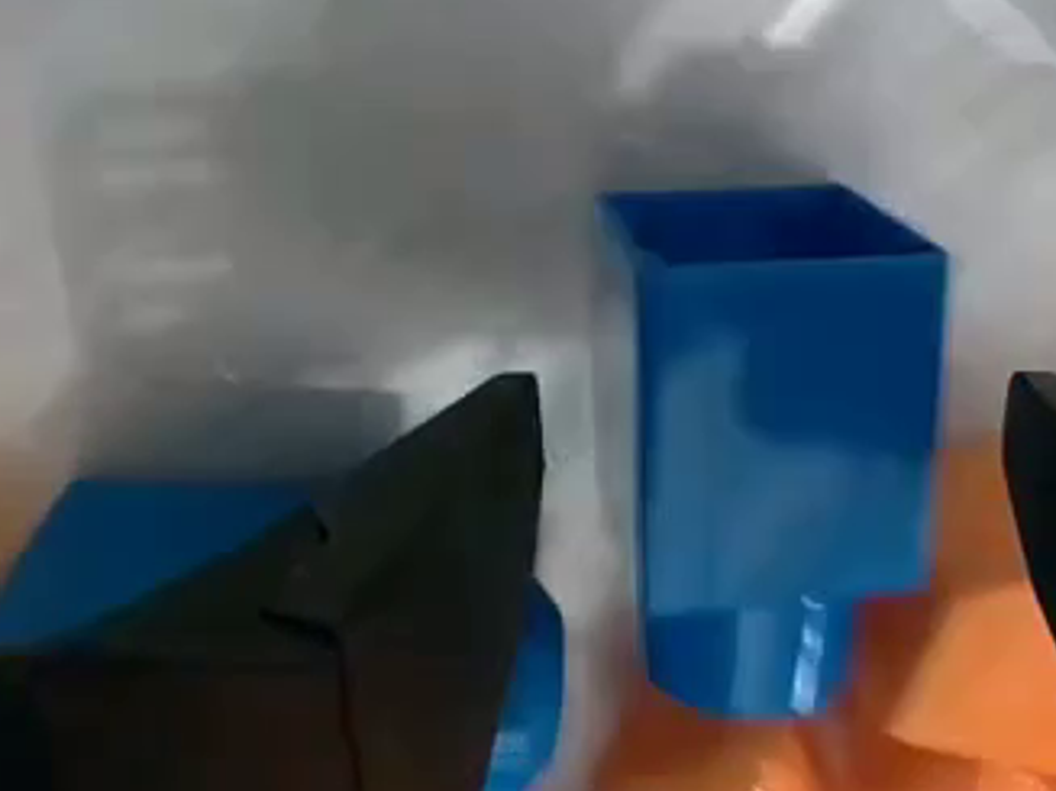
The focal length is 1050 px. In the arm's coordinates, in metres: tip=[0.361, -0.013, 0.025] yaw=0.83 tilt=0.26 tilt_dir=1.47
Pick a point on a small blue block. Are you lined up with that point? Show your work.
Small blue block: pixel (776, 521)
Going straight down, the gripper lands at: (769, 430)
Error right in the picture ≈ 0.000 m
Error up in the picture ≈ -0.009 m
Picture right, in the arm's axes = (cos(yaw), sin(yaw)) = (cos(0.83), sin(0.83)) = (0.675, 0.738)
Picture up, in the arm's axes = (-sin(yaw), cos(yaw)) = (-0.738, 0.675)
Move = error right * picture right + error up * picture up = 0.000 * (0.675, 0.738) + (-0.009) * (-0.738, 0.675) = (0.007, -0.006) m
Goal = tip + move = (0.361, -0.013) + (0.007, -0.006) = (0.368, -0.019) m
Length of the move = sqrt(0.007^2 + (-0.006)^2) = 0.009 m
Lined up (within 0.02 m)? 0.009 < 0.02, so yes
